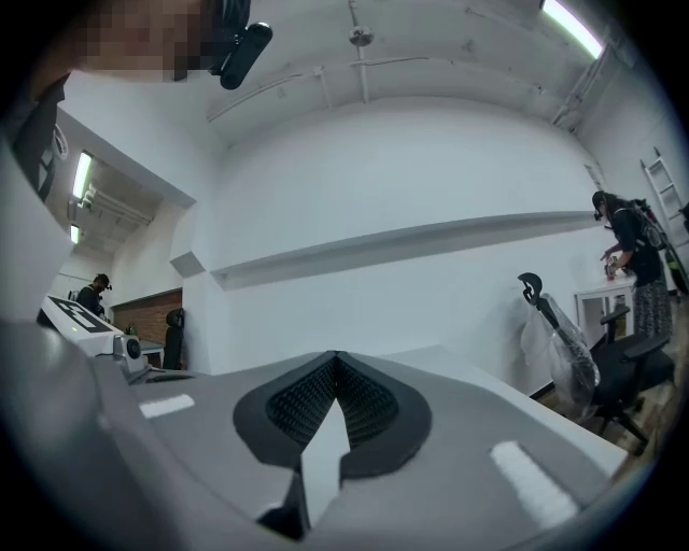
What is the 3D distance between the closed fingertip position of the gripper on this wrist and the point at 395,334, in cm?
100.6

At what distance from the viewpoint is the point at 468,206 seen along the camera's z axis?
34.78 inches

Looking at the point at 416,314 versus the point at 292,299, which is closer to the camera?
the point at 416,314

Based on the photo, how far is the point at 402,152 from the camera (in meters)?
1.05

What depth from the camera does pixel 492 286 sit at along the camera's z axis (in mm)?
896

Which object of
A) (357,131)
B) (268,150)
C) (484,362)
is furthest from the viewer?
(268,150)

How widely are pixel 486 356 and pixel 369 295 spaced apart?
931mm

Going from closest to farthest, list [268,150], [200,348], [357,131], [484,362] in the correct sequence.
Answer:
[484,362] < [200,348] < [357,131] < [268,150]

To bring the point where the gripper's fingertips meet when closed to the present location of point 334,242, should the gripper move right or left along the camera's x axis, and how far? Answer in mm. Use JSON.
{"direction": "left", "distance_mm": 53}

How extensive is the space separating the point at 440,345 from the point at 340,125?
77.98 inches

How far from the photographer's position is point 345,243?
42.20 inches

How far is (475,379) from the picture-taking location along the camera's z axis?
42.3 centimetres

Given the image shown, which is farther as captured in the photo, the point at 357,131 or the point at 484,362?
the point at 357,131

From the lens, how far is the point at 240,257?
111.5 centimetres

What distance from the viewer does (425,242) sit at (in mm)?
1049

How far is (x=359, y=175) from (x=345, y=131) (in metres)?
0.58

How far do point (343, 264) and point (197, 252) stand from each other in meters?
1.20

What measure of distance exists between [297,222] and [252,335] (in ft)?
3.16

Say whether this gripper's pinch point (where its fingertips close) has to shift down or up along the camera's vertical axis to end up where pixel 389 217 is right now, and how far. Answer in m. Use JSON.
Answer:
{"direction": "up", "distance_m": 0.401}

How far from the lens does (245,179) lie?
1.28 metres

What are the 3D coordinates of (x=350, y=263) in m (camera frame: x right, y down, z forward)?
(0.047, -0.072, 1.127)

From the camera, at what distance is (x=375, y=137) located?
1118 millimetres

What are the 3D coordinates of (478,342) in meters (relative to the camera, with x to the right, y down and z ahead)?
(0.902, 0.465, 0.854)

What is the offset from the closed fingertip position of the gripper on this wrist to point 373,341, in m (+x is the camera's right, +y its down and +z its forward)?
(0.199, 0.395, 0.903)

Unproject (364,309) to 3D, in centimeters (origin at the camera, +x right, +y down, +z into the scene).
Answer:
(13.8, 23.9, 105.6)

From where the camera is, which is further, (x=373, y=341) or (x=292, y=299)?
(x=292, y=299)

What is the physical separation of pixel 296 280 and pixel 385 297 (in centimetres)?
65.1
